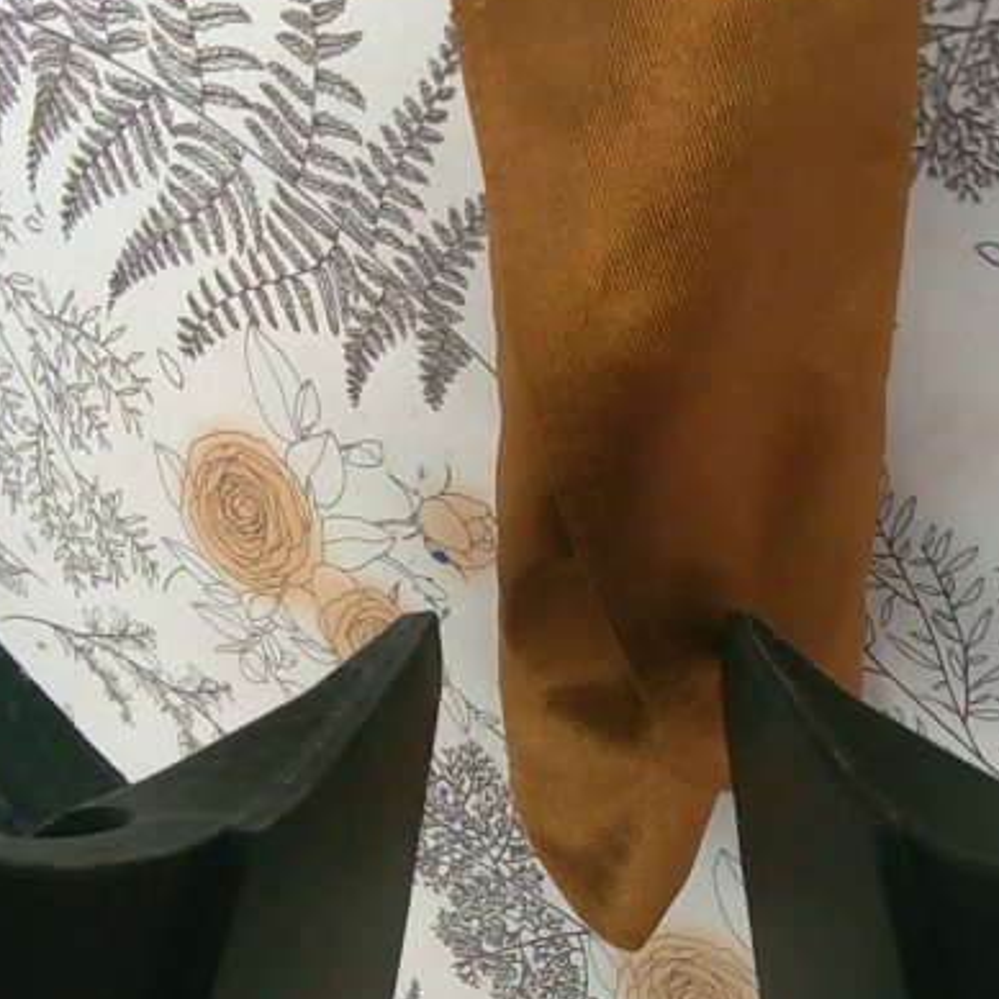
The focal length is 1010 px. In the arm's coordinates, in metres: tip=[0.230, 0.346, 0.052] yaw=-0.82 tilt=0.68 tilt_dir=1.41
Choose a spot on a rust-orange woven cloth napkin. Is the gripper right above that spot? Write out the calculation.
Rust-orange woven cloth napkin: pixel (686, 47)
Spot straight below the gripper: (594, 623)
Offset right in the image ≈ 0.011 m
Offset up in the image ≈ 0.080 m
Image right, in the arm's axes = (cos(yaw), sin(yaw)) = (cos(-0.82), sin(-0.82)) = (0.682, -0.731)
Image up, in the arm's axes = (-sin(yaw), cos(yaw)) = (0.731, 0.682)
Move = offset right * image right + offset up * image up = 0.011 * (0.682, -0.731) + 0.080 * (0.731, 0.682) = (0.066, 0.047) m
New position = tip + move = (0.230, 0.346) + (0.066, 0.047) = (0.296, 0.393) m
Distance to move = sqrt(0.066^2 + 0.047^2) = 0.081 m
Lined up (within 0.02 m)? 0.081 >= 0.02, so no
